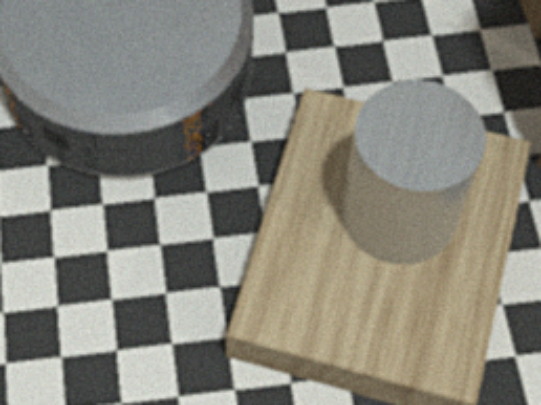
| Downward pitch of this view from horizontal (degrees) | 62 degrees |
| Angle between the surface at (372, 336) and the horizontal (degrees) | 0 degrees |
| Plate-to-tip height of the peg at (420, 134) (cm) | 5 cm |
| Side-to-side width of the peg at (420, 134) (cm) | 4 cm |
